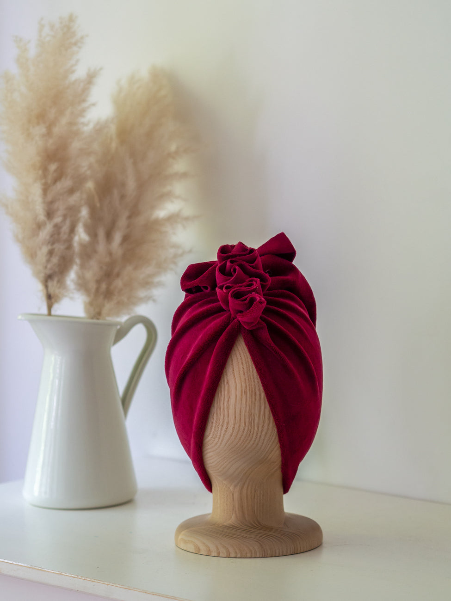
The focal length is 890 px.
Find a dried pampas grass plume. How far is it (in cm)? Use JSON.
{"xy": [131, 199], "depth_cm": 137.1}
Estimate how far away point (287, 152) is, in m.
1.39
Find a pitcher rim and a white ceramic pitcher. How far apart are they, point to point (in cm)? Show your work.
Pitcher rim: pixel (66, 319), depth ≈ 126.0 cm
White ceramic pitcher: pixel (82, 414), depth ≈ 127.7 cm
Gap across the image ≈ 13.9 cm
Depth gap = 127.7 − 126.0 = 1.7 cm
Straight-line distance = √(gap across the image² + depth gap²) = √(13.9² + 1.7²) = 14.0 cm
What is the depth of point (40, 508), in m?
1.26
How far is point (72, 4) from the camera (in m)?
1.62
